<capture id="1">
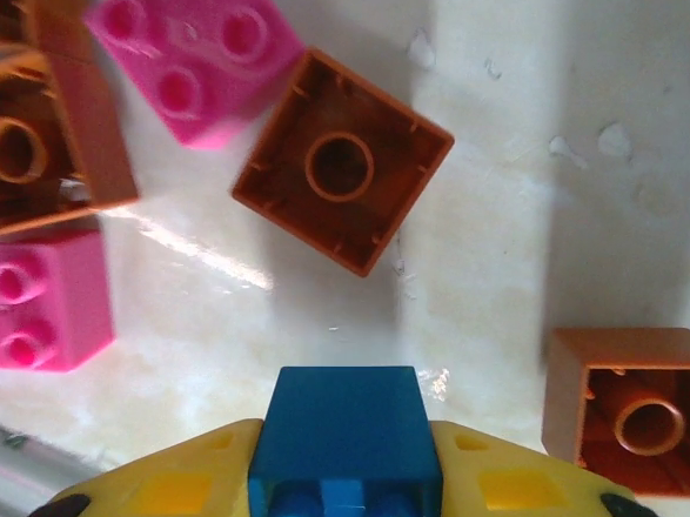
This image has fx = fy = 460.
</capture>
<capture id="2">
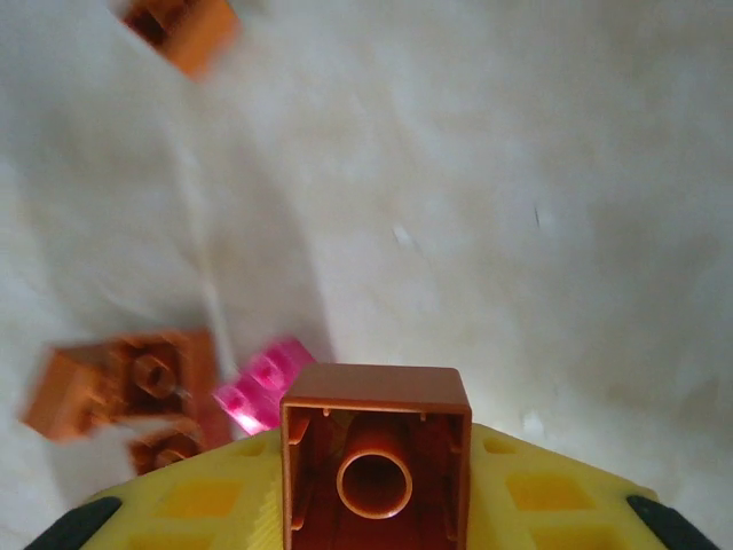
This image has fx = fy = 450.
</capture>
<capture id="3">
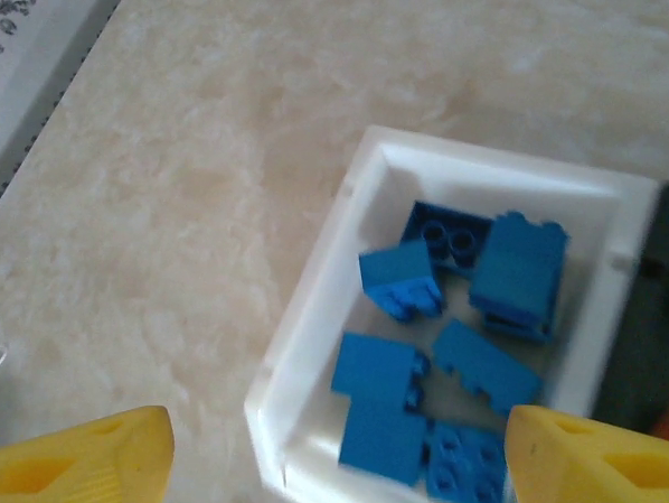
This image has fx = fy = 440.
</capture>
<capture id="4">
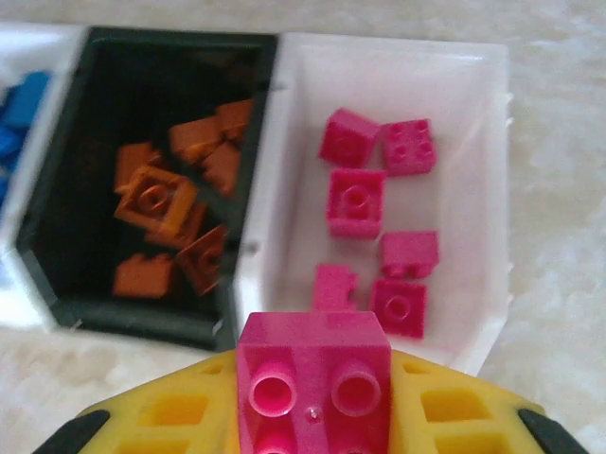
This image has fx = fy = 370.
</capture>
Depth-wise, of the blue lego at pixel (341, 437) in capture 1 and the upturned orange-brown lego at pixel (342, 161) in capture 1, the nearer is the blue lego.
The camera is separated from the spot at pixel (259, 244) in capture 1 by 116 mm.
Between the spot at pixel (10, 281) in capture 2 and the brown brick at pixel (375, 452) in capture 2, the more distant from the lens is the spot at pixel (10, 281) in capture 2.
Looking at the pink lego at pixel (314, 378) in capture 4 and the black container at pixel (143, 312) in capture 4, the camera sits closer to the pink lego.
